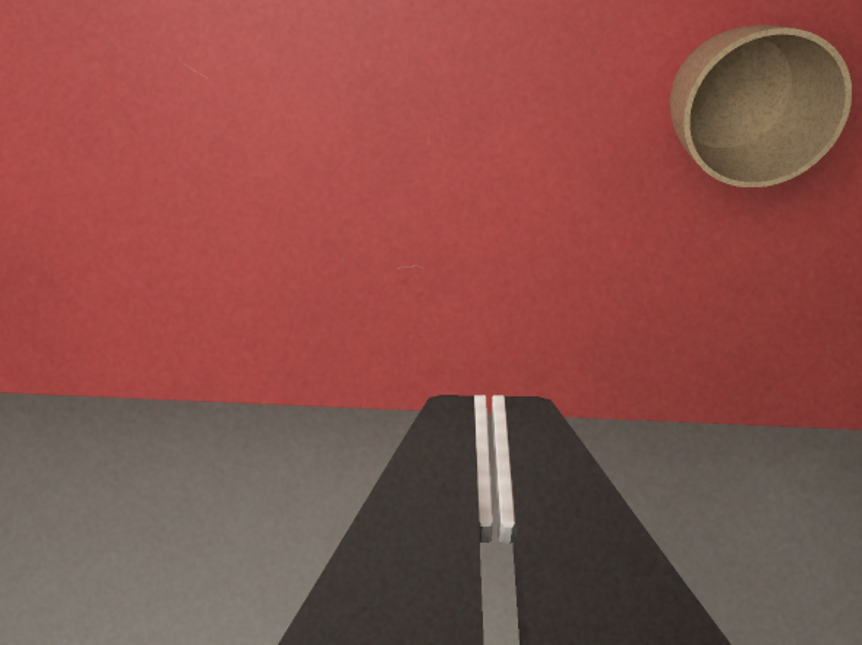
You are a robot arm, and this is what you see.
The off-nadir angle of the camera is 29 deg.
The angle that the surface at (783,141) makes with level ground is 83 deg.
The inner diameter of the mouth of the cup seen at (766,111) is 5 centimetres.
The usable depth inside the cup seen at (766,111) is 3 centimetres.
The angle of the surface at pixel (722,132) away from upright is 90 deg.
